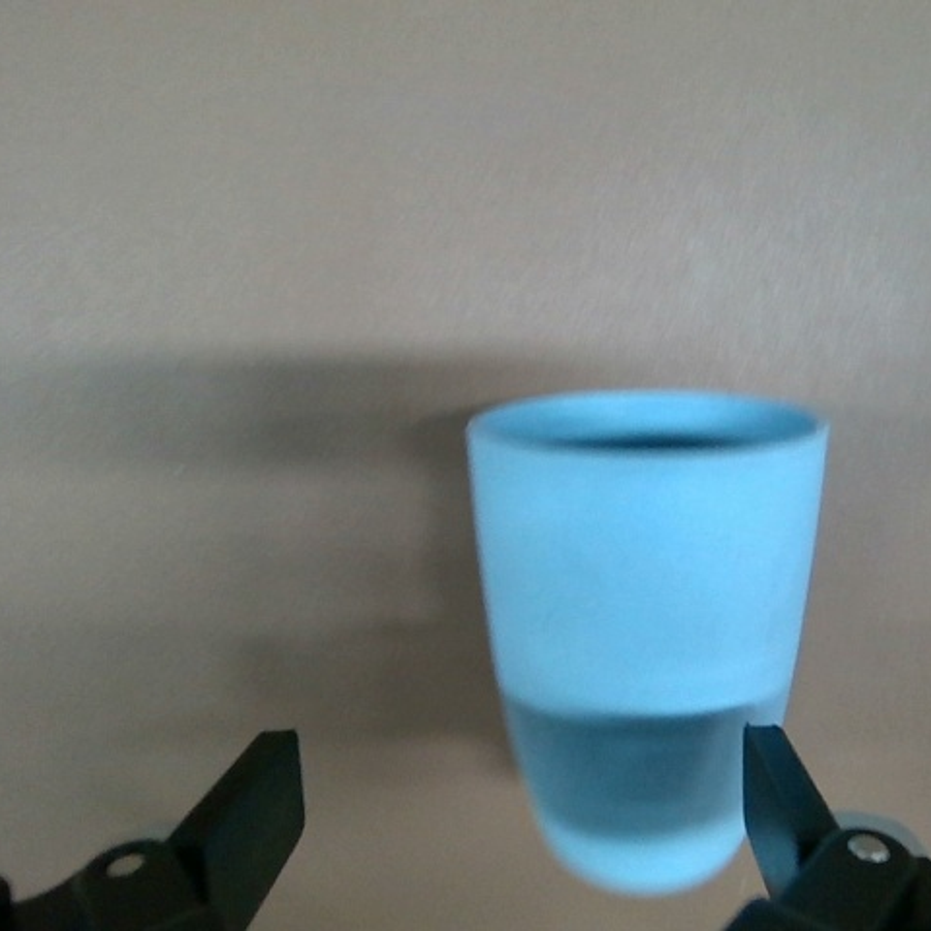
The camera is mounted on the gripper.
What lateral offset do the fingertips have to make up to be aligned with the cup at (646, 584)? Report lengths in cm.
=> 2.3 centimetres to the right
